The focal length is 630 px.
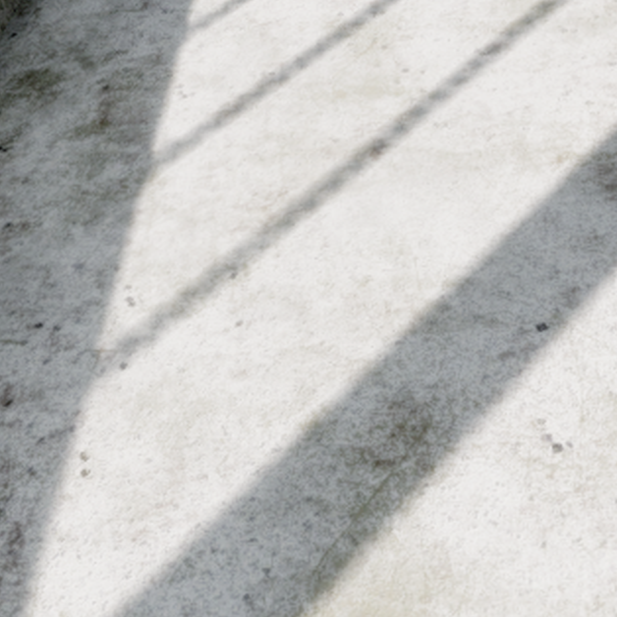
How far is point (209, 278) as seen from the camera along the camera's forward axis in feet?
5.66

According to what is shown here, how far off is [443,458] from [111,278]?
1041 millimetres

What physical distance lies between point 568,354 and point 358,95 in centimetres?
109

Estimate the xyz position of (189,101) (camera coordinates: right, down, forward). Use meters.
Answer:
(-0.39, -0.71, 2.17)

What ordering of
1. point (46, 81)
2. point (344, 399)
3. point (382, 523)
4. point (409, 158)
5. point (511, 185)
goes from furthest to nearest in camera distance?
point (46, 81) → point (409, 158) → point (511, 185) → point (344, 399) → point (382, 523)

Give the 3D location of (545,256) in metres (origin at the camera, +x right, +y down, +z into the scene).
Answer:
(0.59, -0.13, 1.49)

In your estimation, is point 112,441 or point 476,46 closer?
point 112,441

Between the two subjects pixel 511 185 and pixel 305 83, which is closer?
pixel 511 185

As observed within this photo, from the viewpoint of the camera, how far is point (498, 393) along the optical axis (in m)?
1.34

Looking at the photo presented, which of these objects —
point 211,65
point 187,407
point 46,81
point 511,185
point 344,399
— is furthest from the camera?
point 46,81

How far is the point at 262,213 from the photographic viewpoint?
180 cm

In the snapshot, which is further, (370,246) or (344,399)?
(370,246)

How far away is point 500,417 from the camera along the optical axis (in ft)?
4.32

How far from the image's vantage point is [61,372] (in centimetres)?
168

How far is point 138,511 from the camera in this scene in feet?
4.68

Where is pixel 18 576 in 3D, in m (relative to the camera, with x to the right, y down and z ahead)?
(-0.58, 0.54, 1.42)

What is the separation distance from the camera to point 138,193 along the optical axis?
6.47 ft

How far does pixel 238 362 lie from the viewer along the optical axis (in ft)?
5.12

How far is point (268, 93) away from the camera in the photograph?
2090mm

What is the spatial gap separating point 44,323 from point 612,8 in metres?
1.99

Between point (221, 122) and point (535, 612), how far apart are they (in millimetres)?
1639

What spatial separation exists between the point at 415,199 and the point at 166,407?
83cm

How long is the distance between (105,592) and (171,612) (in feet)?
0.50
